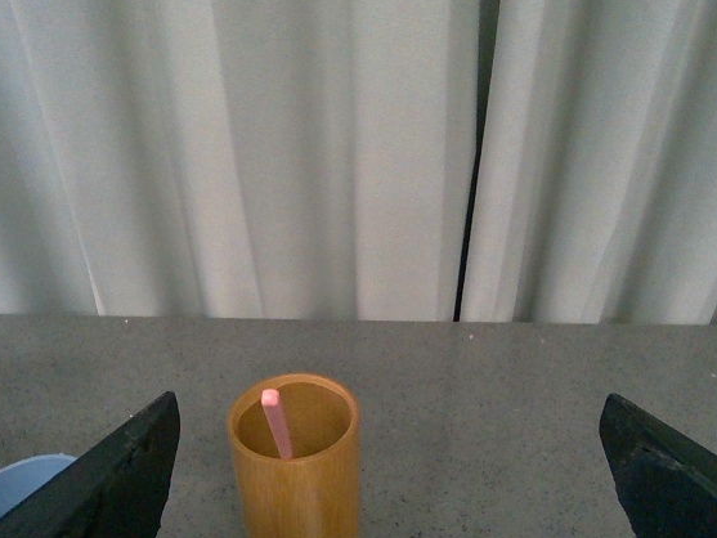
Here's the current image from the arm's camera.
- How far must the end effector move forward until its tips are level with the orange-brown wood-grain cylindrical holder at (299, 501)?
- About 12.0 centimeters along the axis.
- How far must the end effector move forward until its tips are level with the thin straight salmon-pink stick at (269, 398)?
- About 8.4 centimeters along the axis.
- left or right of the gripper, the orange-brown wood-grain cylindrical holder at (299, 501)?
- Left, I think.
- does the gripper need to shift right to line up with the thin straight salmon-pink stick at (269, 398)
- no
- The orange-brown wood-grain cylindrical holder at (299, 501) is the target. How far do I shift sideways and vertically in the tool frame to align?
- It's 3.1 centimeters to the left and 18.3 centimeters down.
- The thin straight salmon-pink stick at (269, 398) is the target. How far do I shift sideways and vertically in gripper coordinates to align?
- To line the gripper up with the thin straight salmon-pink stick at (269, 398) in its own frame, it should move 3.6 centimeters to the left and 7.2 centimeters down.
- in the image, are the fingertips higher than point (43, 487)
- Yes.
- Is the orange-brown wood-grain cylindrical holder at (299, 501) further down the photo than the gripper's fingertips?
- Yes.
